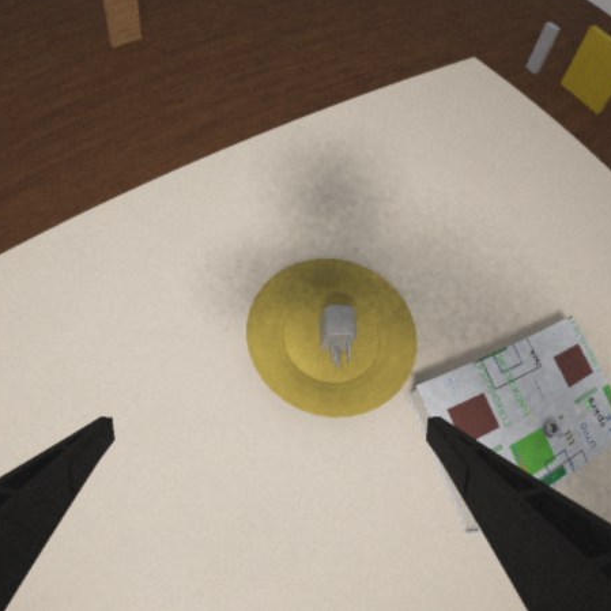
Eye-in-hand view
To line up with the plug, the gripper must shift right.
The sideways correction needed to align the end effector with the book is two hundred nine millimetres right.
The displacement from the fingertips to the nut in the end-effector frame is two hundred twenty-two millimetres right, one hundred millimetres down and one hundred seventy-seven millimetres forward.
